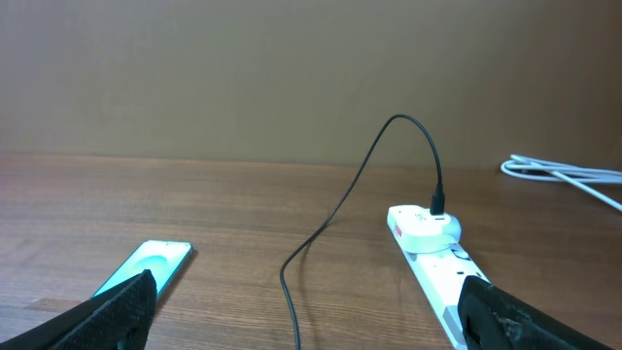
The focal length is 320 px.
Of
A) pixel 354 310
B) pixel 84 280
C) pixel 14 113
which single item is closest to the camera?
pixel 354 310

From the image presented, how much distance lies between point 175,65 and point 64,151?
342 mm

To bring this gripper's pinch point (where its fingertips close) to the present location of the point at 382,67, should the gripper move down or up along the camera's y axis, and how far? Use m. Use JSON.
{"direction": "up", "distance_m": 0.221}

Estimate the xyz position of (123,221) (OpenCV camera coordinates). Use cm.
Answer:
(-26.7, 6.8, 45.4)

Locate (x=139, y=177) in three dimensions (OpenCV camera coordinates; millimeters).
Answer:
(-313, 6, 583)

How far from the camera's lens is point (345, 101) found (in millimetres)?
583

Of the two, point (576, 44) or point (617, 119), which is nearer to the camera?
point (576, 44)

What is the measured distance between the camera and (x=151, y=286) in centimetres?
9.2

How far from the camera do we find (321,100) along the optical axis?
23.14 inches

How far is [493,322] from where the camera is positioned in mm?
78

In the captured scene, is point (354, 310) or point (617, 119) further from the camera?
point (617, 119)

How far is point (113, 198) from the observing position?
1.681ft

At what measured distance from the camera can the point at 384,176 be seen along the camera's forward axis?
1.917ft

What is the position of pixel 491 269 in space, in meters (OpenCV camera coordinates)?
(0.213, 0.111, 0.363)

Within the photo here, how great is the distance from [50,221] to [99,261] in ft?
0.491

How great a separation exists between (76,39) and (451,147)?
0.733m

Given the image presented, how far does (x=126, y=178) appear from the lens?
0.583m

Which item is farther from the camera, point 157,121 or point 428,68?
point 157,121

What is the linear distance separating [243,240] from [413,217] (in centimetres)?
21.5

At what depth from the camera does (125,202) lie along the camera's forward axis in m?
0.503

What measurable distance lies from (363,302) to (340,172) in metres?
0.312

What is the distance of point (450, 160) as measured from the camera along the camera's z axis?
61.6 cm

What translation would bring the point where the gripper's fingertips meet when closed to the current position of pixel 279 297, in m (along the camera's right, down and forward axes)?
(-0.029, 0.094, 0.231)

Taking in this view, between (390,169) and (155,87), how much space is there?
1.579 feet

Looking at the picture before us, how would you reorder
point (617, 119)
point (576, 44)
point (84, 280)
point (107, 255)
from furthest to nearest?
point (617, 119) → point (576, 44) → point (107, 255) → point (84, 280)

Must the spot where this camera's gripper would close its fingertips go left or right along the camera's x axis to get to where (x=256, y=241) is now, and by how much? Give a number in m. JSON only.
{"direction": "left", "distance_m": 0.068}

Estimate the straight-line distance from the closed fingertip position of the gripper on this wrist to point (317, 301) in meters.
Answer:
0.247
